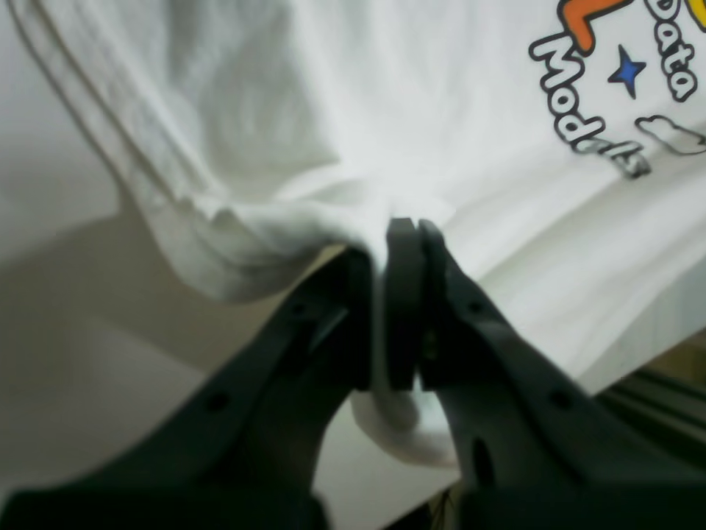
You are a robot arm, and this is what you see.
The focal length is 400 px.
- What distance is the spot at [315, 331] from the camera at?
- 3.3 inches
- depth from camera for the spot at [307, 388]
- 3.2 inches
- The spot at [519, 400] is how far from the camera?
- 2.4 inches
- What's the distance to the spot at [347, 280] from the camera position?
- 3.8 inches
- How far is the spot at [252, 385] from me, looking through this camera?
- 2.6 inches
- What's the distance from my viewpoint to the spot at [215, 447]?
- 2.2 inches
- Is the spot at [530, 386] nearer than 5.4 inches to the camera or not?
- yes
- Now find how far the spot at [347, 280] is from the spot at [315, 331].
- 0.7 inches
